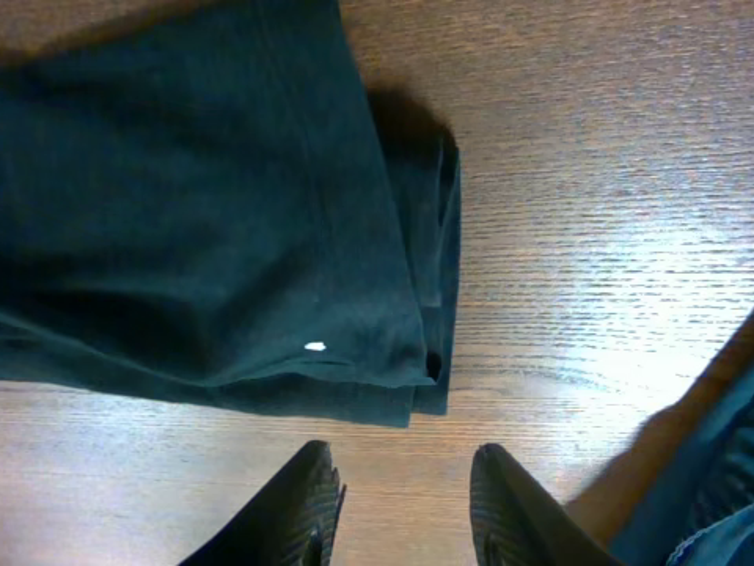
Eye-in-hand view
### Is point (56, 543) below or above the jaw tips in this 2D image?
below

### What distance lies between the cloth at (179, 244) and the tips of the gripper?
around 12.8 cm

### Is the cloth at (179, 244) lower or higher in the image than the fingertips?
higher

